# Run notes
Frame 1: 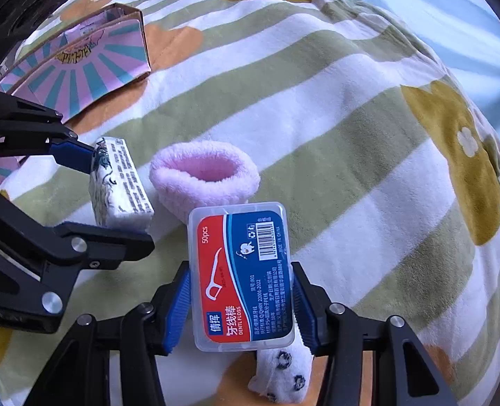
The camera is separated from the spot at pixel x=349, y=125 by 18.7 cm.
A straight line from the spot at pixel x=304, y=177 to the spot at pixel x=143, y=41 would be 24.8 cm long.
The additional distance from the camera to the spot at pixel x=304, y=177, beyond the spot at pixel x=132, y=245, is 8.7 cm.
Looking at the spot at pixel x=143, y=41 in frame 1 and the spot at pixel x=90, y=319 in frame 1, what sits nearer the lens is the spot at pixel x=90, y=319 in frame 1.
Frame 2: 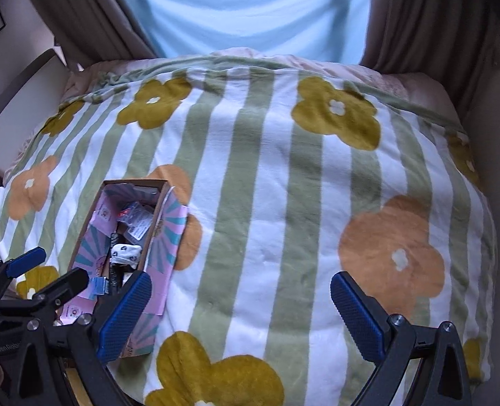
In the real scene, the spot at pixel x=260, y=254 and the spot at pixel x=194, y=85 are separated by 55.7 cm, point to point.
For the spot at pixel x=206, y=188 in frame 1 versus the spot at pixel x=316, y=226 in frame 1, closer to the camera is the spot at pixel x=206, y=188 in frame 1.
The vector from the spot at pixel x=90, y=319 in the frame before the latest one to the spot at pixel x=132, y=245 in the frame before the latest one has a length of 4.2 cm.
